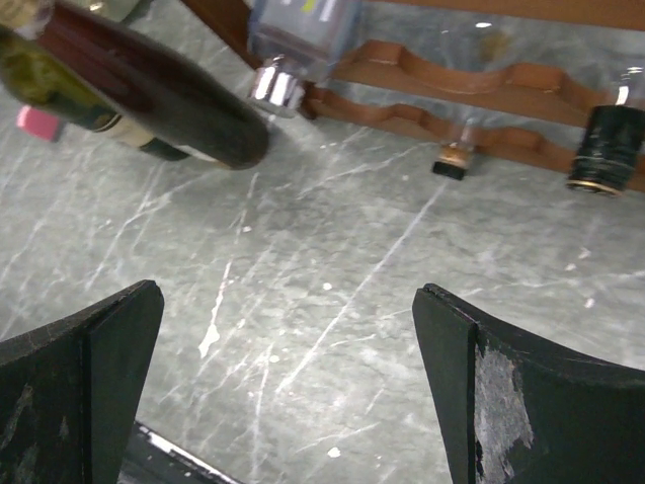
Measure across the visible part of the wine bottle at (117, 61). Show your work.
Actual span ≈ 5.1 cm
Opposite edges: (99, 91), (137, 32)
Span in the image = √((137 - 99)² + (91 - 32)²) = 70 px
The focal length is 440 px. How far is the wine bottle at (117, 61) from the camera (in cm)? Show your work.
Distance = focal length · actual span / span in the image = 440 · 5.1 / 70 = 32.1 cm
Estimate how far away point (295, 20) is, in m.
0.266
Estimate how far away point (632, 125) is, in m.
0.226
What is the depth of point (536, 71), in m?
0.251
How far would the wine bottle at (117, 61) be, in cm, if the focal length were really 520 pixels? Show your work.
Distance = focal length · actual span / span in the image = 520 · 5.1 / 70 = 37.9 cm
